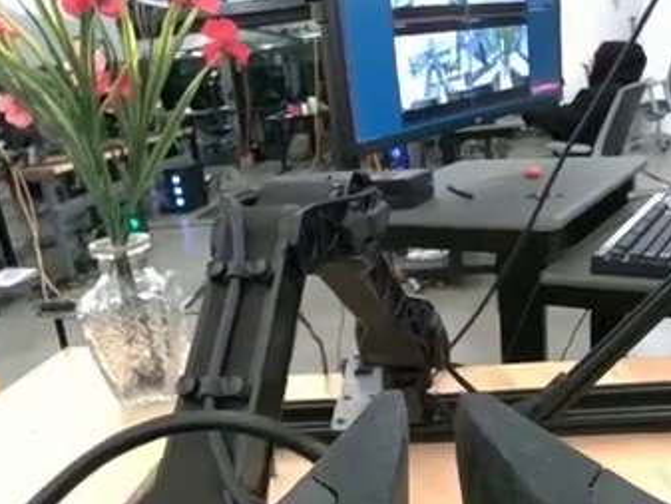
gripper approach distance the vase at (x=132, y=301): 0.350 m
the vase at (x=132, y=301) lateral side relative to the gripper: left
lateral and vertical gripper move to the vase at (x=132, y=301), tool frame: left 0.184 m and down 0.111 m
